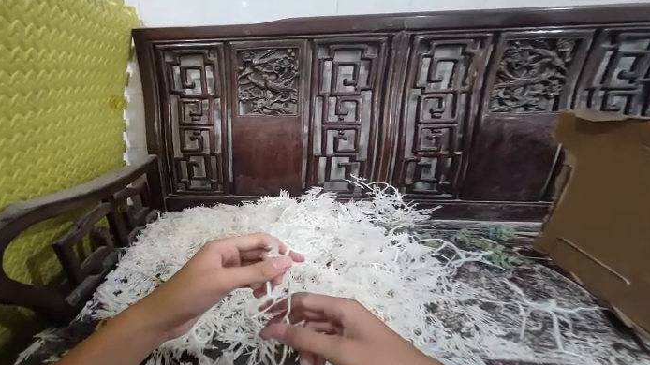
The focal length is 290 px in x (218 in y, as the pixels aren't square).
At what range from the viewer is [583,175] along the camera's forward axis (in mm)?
673

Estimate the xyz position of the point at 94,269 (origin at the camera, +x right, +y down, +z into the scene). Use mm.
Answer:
(-414, 213, 455)

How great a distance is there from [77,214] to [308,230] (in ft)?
1.663

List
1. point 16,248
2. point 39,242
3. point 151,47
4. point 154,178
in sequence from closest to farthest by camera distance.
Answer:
point 16,248
point 39,242
point 151,47
point 154,178

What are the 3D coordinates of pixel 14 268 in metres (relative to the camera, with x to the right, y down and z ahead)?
(-0.498, 0.191, 0.372)

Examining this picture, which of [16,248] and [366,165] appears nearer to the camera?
[16,248]

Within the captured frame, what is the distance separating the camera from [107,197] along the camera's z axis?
0.499 m

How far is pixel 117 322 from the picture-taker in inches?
7.11

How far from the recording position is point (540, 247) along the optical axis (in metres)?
0.794

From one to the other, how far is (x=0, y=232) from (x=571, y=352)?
2.591 feet

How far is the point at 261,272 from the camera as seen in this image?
235mm

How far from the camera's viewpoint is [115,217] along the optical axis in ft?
1.682

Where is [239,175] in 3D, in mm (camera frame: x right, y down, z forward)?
(-231, -25, 772)

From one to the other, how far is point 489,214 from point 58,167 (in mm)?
1035

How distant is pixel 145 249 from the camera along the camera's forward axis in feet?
1.896

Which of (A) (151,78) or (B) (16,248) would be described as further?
(A) (151,78)

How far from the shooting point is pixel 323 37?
66.7 cm

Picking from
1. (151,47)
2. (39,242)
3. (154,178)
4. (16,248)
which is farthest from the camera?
(154,178)

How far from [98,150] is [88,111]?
0.149 meters

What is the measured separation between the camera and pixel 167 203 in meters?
0.769

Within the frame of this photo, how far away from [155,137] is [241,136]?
9.08 inches

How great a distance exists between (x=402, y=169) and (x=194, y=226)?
55.3 cm

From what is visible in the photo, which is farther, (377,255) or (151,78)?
(151,78)
